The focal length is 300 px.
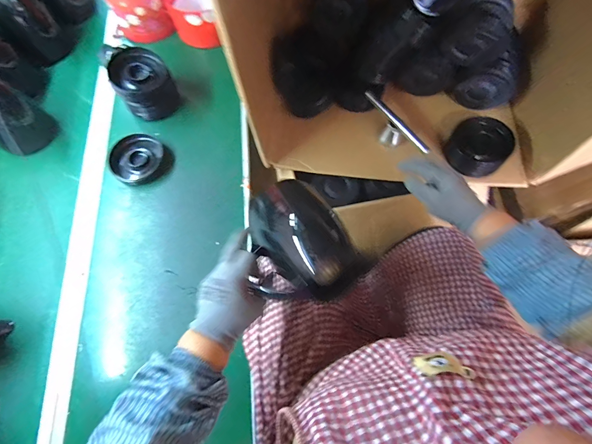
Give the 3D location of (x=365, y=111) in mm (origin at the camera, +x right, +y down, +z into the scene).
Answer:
(177, -281, 756)

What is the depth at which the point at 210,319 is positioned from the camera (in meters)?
0.361

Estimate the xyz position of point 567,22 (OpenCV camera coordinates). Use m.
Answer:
(0.548, -0.403, 0.606)

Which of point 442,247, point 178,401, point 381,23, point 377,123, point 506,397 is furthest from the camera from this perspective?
point 377,123

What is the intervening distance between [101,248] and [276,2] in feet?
2.159

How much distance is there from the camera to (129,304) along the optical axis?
1.898 feet

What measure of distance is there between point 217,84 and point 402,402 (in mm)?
752

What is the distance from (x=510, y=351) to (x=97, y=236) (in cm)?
71.8

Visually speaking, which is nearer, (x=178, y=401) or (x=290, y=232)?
(x=178, y=401)

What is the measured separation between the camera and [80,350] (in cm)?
54.9

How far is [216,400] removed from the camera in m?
0.330

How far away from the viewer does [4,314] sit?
0.568m

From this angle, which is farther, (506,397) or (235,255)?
(235,255)

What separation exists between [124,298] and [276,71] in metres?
0.583

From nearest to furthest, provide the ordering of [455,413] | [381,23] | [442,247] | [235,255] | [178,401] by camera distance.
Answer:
[455,413] → [178,401] → [235,255] → [442,247] → [381,23]

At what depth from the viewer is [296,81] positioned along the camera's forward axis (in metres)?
0.678

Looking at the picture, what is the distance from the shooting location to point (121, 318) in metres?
0.569

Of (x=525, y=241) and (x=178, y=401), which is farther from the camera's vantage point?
(x=525, y=241)

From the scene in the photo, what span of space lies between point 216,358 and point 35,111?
74.2cm

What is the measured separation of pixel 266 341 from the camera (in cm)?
48.9

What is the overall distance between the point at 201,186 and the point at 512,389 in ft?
2.019

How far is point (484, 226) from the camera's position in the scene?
441 mm

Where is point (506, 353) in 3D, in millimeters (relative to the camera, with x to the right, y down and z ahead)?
(207, 130, 296)
